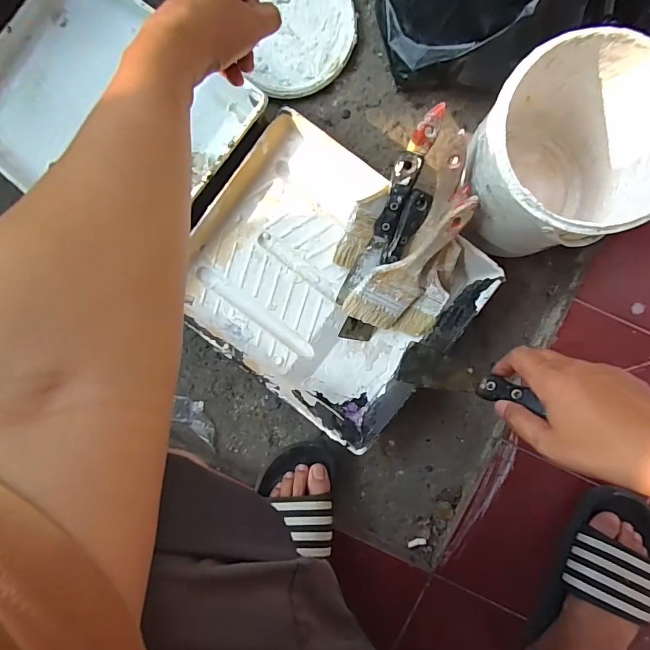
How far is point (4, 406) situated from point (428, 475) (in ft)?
1.814

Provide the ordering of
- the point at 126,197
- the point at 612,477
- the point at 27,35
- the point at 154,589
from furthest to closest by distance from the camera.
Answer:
1. the point at 27,35
2. the point at 612,477
3. the point at 126,197
4. the point at 154,589

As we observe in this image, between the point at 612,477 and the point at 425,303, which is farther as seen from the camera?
the point at 425,303

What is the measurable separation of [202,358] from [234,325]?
0.087 m

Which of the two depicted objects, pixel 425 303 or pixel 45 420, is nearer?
pixel 45 420

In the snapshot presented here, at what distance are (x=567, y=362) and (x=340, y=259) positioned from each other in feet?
0.945

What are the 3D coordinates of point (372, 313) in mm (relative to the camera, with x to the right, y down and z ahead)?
(59, -14, 537)

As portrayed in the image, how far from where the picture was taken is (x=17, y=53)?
54.3 cm

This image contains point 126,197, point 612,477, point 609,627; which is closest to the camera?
point 126,197

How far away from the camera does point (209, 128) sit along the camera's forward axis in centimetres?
56.4

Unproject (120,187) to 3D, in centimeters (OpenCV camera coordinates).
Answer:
(-9.7, -6.5, 19.5)

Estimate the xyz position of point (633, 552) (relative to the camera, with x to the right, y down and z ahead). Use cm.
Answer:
(36.8, 27.2, 51.4)

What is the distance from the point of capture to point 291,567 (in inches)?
9.32

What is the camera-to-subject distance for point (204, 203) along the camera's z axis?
1.654 feet

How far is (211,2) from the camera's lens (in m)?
0.285

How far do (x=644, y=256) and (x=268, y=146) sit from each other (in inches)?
19.08

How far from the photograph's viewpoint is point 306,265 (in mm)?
555

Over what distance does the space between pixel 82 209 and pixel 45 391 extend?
82 millimetres

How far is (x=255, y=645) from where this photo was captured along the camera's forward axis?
0.217 meters

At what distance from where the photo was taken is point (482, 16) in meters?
0.477

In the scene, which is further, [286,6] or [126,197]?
[286,6]

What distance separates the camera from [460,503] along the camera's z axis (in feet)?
1.916

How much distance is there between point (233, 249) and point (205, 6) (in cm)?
29.3
